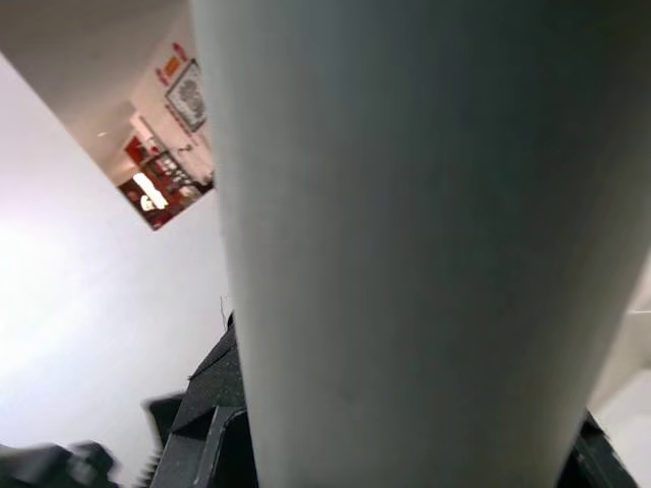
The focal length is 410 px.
the point at 446,29 range from camera - 38 mm
estimated 3D distance, the point at 231,384 to the point at 493,22 - 60 mm
d(the point at 635,221, the point at 542,235) - 11 mm
